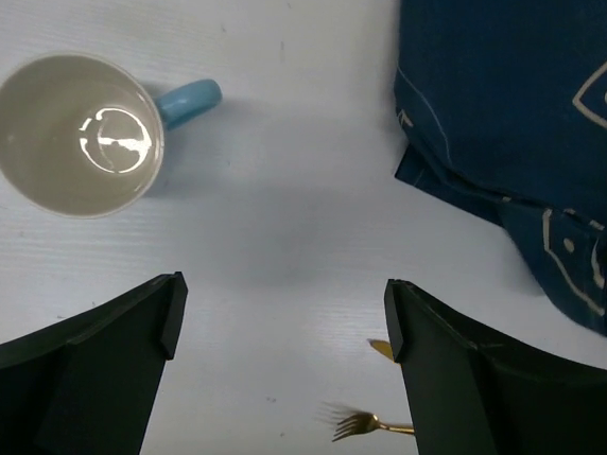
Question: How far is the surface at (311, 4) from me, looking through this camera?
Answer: Approx. 31.5 cm.

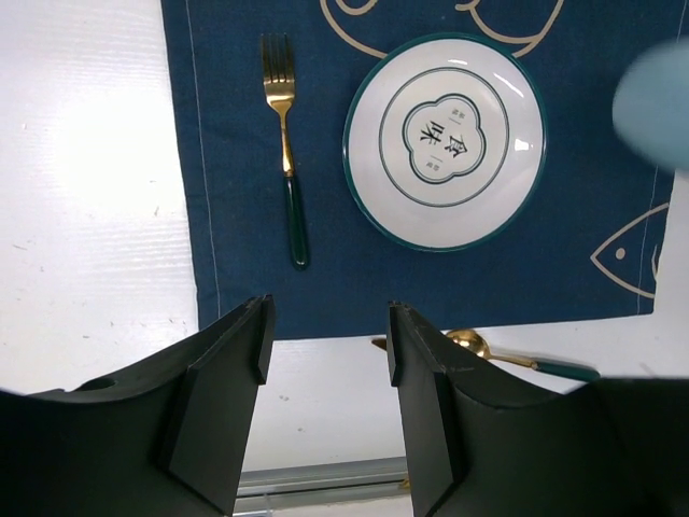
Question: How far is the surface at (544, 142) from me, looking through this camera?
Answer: Approx. 36.8 cm.

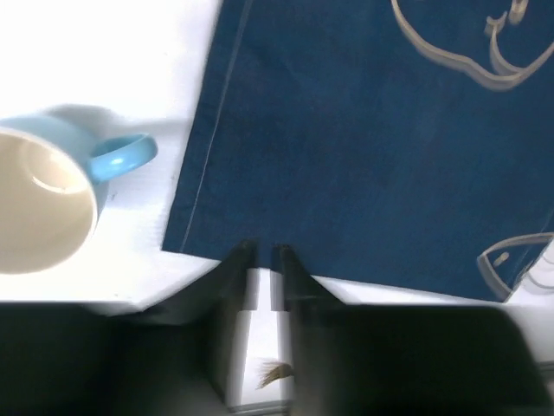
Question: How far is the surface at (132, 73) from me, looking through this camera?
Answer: Approx. 24.9 cm.

